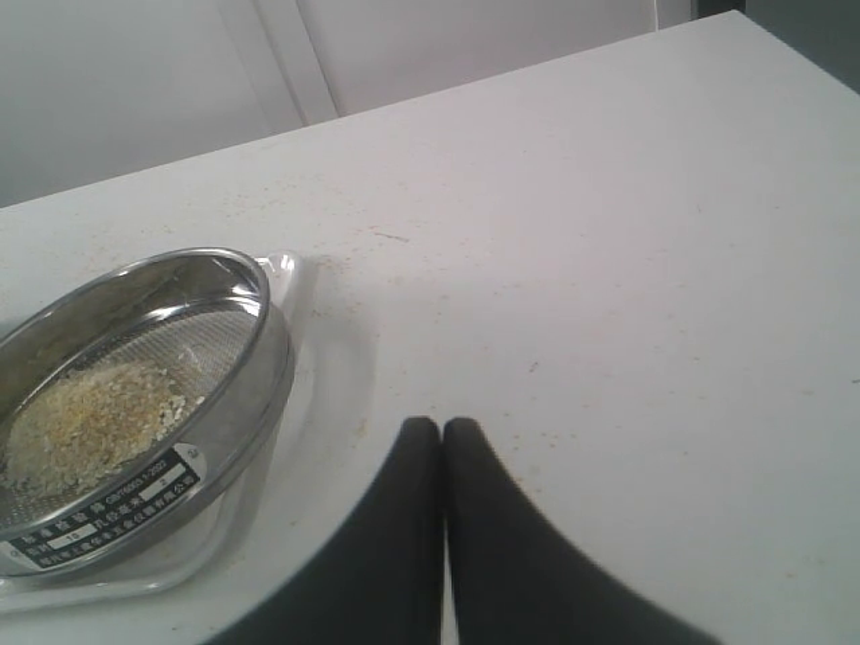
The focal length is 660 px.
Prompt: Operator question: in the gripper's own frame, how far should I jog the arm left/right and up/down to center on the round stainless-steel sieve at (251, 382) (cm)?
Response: left: 8.3 centimeters; down: 8.1 centimeters

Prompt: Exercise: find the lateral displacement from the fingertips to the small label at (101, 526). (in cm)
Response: left: 13.3 centimeters

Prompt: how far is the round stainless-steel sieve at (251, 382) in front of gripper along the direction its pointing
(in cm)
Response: 18.8 centimeters

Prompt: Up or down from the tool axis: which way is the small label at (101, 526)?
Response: down

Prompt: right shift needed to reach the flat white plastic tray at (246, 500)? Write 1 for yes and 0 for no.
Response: 0

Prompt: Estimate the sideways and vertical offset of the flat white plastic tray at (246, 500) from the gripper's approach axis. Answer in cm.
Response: left: 8.4 centimeters; down: 12.9 centimeters

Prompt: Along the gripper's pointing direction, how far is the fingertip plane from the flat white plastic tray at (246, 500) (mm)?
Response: 160 millimeters

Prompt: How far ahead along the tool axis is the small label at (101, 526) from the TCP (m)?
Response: 0.125 meters

